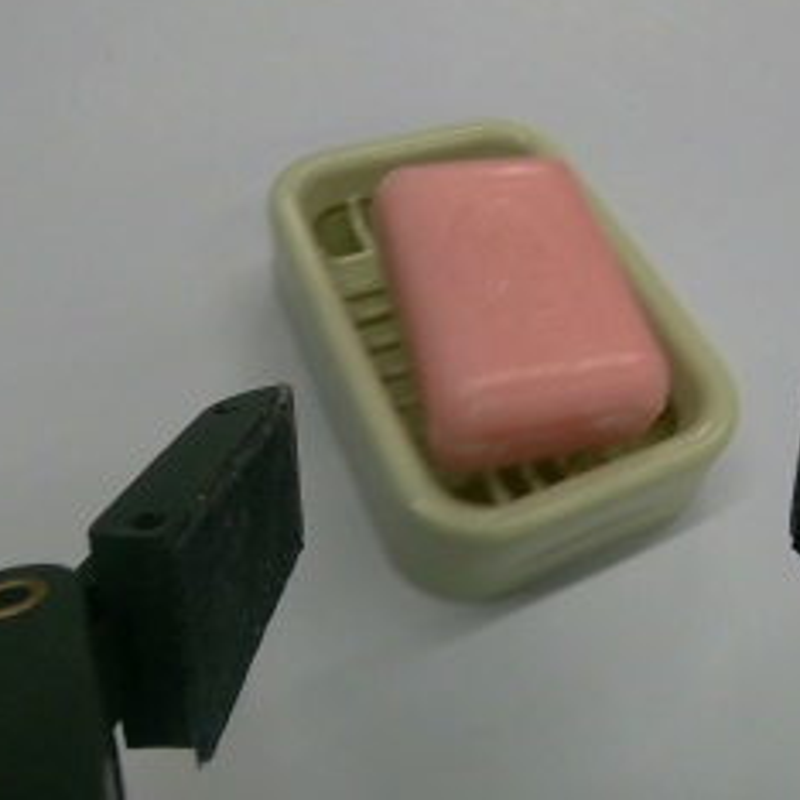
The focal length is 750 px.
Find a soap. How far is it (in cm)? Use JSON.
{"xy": [521, 312], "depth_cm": 16.3}
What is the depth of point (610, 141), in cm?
27.1
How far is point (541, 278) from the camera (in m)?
0.169
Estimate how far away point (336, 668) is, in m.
0.160
